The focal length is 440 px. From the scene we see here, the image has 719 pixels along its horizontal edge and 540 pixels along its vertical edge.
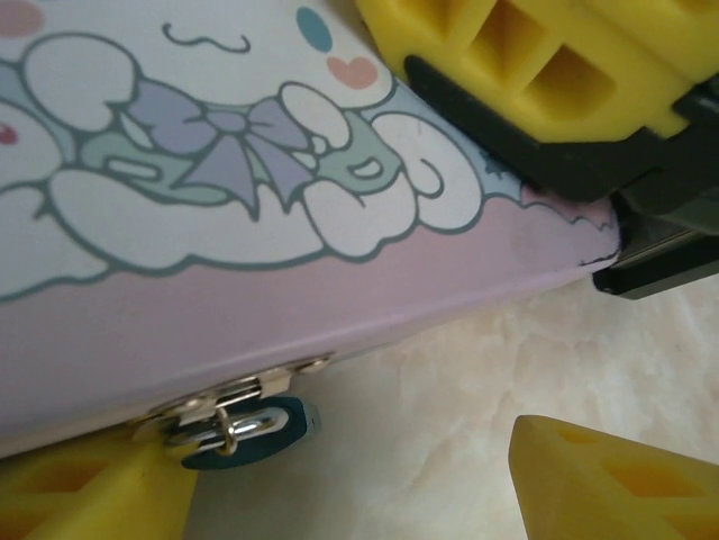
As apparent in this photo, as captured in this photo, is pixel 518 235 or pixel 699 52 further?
pixel 518 235

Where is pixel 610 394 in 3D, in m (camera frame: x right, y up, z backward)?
(0.116, -0.054, -0.197)

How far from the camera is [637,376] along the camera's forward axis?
213mm

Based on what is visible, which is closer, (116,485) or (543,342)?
(116,485)

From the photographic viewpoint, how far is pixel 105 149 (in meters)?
0.043

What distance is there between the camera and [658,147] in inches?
2.39

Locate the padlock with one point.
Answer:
[256, 432]

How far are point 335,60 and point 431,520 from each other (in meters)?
0.124

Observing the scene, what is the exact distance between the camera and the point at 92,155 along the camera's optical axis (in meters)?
0.043

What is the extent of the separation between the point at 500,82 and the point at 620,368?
7.58 inches

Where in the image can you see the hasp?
(230, 396)

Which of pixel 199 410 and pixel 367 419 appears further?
pixel 367 419

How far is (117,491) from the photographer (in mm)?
64

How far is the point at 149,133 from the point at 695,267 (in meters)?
0.100

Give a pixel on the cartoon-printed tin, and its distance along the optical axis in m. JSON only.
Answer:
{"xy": [225, 169], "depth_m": 0.050}

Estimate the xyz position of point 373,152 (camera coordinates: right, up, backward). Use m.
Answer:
(0.003, 0.017, -0.064)

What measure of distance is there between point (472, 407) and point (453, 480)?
1.02 inches

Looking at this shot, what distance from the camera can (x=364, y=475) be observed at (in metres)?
0.123

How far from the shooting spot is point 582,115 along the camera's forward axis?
0.063 meters

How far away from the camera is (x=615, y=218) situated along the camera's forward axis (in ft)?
0.310
